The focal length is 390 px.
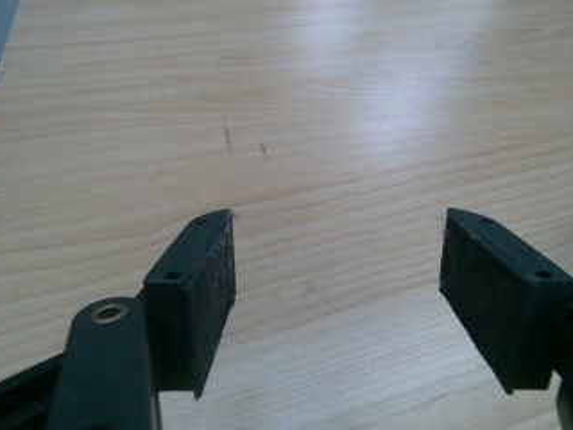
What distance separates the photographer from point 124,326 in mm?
63

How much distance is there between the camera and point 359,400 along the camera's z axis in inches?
6.07

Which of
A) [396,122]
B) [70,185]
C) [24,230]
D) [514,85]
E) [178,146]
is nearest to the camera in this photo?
[24,230]

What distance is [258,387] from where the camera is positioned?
157mm

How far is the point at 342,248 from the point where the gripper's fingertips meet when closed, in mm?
90

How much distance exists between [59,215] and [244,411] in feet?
0.462

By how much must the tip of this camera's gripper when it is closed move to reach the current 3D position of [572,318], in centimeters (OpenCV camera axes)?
(3.6, 1.0, -4.8)

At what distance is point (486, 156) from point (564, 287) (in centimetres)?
21.1

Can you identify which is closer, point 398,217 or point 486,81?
point 398,217

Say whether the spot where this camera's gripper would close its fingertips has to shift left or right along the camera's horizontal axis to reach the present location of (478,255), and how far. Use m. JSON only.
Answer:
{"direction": "right", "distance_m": 0.028}

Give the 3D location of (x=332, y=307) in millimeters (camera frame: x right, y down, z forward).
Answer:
(21, 43, 180)

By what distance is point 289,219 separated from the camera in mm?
213

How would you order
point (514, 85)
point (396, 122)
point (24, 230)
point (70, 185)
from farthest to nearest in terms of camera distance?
point (514, 85)
point (396, 122)
point (70, 185)
point (24, 230)

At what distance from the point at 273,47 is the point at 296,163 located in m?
0.144

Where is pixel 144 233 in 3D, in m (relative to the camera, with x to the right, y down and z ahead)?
(-0.073, 0.010, 0.203)

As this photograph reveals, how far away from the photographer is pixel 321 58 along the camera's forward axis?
32.3cm

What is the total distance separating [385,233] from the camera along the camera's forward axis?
0.208m

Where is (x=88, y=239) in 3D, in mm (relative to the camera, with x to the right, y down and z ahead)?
(-100, 12, 200)

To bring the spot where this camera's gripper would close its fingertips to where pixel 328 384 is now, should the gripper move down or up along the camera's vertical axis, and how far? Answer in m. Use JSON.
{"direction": "down", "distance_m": 0.062}

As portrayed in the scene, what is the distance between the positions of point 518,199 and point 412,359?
0.127 metres

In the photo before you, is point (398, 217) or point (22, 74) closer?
point (398, 217)

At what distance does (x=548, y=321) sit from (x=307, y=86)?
258 mm

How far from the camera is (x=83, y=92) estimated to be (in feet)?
0.919

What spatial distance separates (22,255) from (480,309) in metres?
0.203

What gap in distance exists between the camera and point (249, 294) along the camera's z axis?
18.3 cm

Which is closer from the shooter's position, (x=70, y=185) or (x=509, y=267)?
(x=509, y=267)

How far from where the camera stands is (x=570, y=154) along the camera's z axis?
25.7 cm
